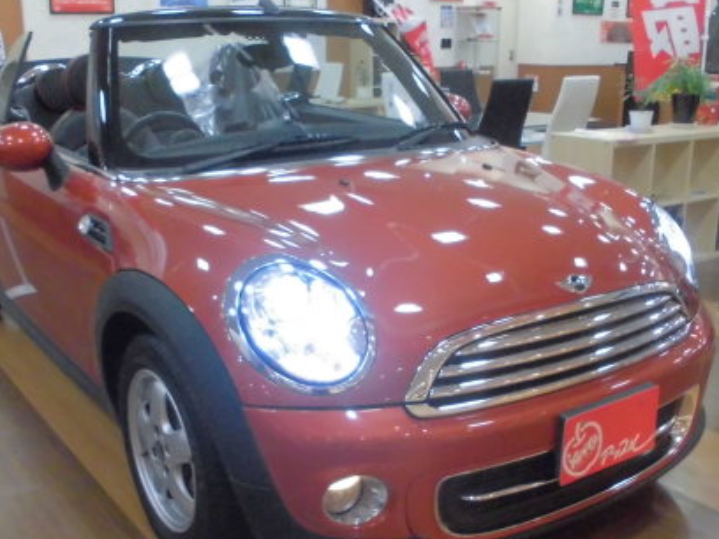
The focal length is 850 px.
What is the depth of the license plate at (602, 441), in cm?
199.1
